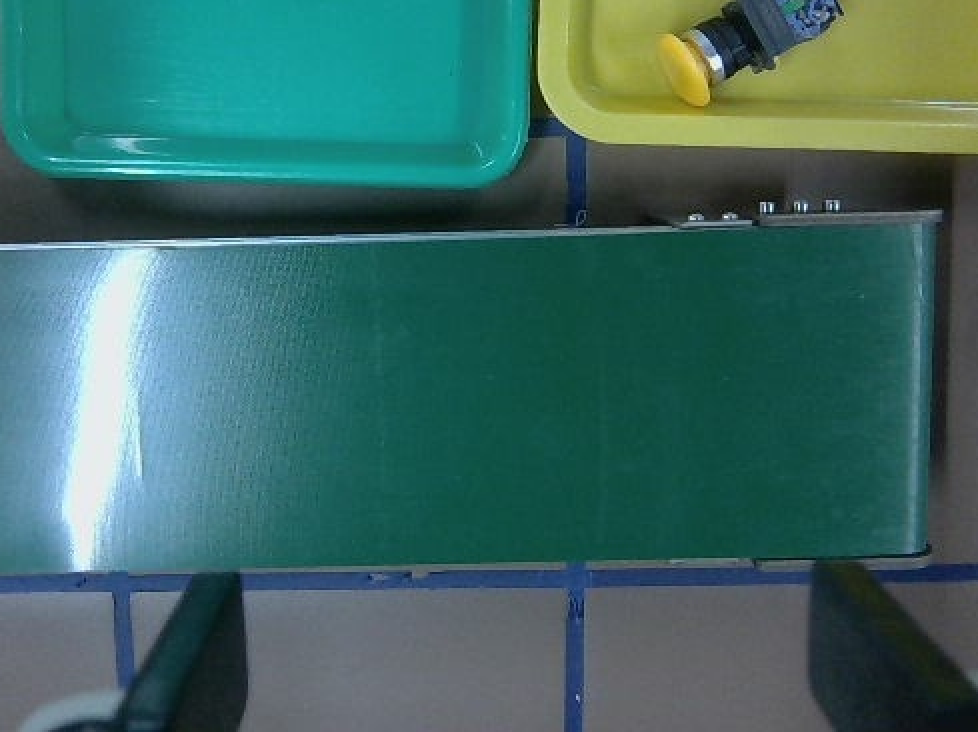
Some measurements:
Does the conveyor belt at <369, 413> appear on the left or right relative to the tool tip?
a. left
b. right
a
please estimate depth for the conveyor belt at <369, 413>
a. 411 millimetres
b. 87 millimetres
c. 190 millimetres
a
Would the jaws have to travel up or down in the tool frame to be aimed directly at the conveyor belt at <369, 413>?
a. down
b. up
a
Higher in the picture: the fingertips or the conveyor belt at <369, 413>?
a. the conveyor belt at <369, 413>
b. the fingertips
a
